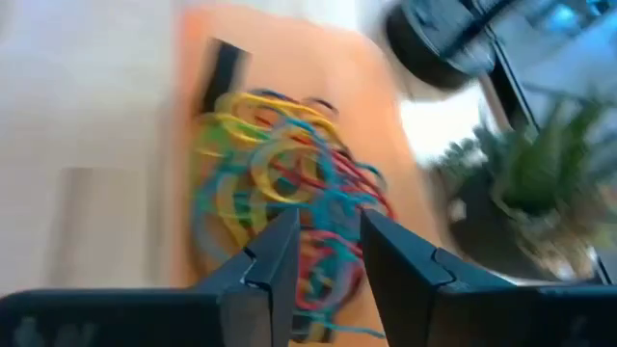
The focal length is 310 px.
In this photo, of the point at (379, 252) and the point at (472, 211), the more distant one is the point at (472, 211).
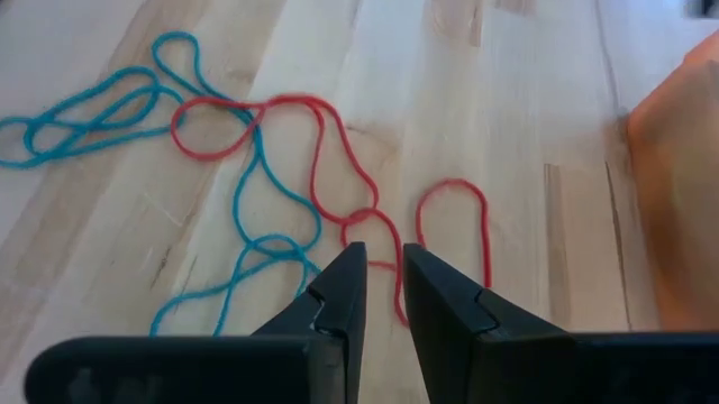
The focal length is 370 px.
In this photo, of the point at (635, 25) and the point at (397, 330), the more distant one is the point at (635, 25).
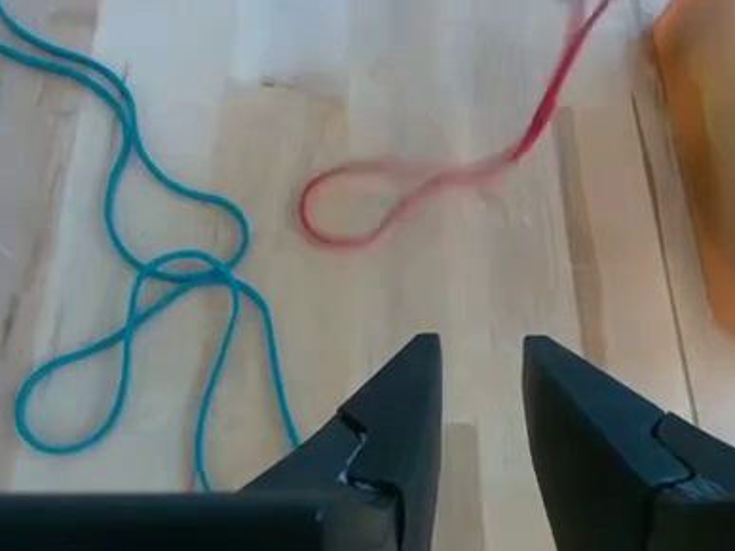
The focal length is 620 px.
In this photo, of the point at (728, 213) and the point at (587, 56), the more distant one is the point at (587, 56).
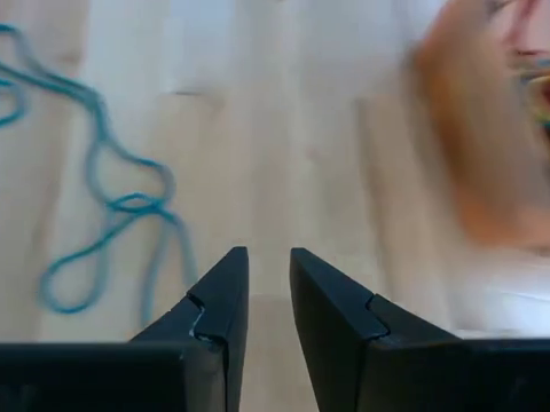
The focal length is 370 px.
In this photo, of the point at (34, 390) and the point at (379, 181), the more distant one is the point at (379, 181).
